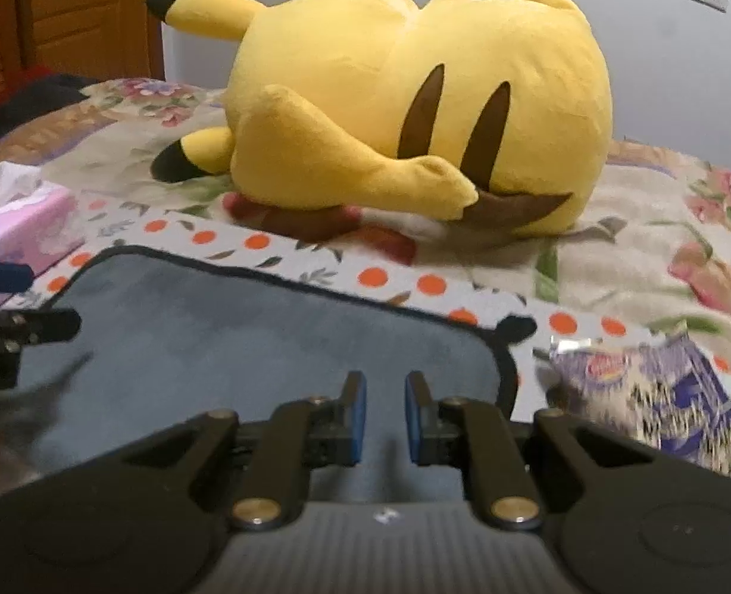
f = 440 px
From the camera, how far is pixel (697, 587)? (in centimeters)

The depth is 3.2 centimeters.

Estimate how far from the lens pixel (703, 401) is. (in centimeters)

Depth: 18.9 centimeters.

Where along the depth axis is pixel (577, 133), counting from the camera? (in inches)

Maybe 12.2 inches.

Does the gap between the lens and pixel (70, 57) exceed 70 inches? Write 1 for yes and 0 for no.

0

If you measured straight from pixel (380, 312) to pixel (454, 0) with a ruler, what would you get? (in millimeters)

320 millimeters

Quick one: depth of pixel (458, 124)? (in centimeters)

The camera is 33.8 centimeters from pixel (458, 124).

